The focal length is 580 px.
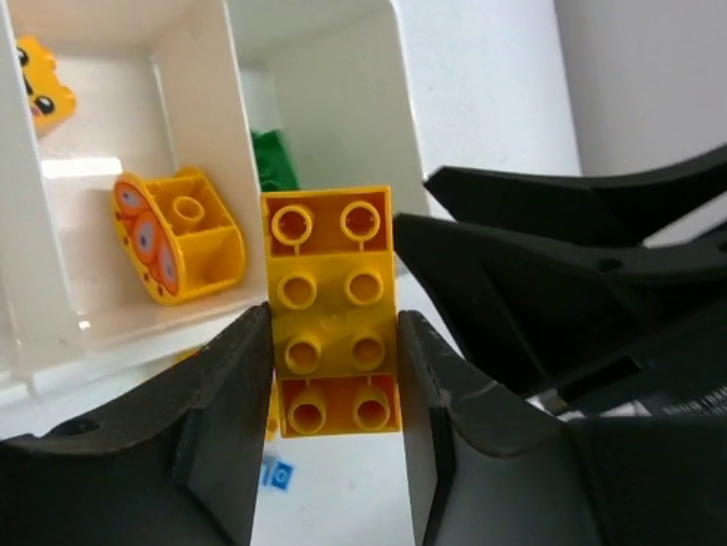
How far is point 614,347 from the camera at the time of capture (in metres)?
0.18

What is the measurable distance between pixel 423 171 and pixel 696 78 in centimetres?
49.0

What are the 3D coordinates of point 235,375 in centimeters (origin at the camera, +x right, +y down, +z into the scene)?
(-2.2, 1.8, 10.1)

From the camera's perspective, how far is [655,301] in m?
0.17

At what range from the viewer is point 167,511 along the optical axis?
6.7 centimetres

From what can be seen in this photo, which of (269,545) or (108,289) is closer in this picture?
(108,289)

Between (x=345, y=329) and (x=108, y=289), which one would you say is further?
(x=108, y=289)

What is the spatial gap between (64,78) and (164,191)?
70 millimetres

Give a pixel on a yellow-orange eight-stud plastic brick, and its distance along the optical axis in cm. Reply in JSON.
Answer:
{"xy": [331, 303], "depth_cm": 14.5}

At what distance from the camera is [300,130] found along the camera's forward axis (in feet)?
1.10

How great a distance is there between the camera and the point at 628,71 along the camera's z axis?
0.66 metres

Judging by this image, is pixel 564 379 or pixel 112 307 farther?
pixel 112 307

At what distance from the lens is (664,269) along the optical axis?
16.4 centimetres

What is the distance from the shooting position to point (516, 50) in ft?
1.89

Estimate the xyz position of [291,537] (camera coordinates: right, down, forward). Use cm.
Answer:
(-4.2, 15.4, 33.7)

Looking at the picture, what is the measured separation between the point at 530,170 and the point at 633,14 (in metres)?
0.24

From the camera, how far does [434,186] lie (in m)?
0.26

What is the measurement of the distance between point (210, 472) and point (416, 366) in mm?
41
